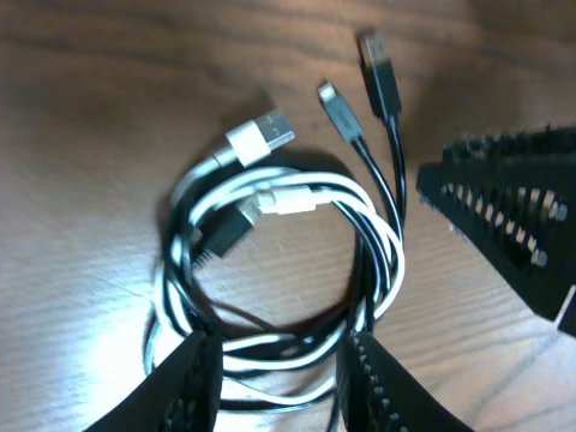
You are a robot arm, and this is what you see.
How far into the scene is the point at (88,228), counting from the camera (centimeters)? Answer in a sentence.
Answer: The z-distance from the camera to the point at (88,228) is 15.8 centimeters.
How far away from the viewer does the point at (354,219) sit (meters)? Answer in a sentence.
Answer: The point at (354,219) lies at roughly 0.197 meters from the camera.
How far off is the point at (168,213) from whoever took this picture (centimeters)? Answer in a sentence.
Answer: The estimated depth of the point at (168,213) from the camera is 16.9 centimeters.
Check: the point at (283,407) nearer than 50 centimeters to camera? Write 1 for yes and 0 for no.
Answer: 1
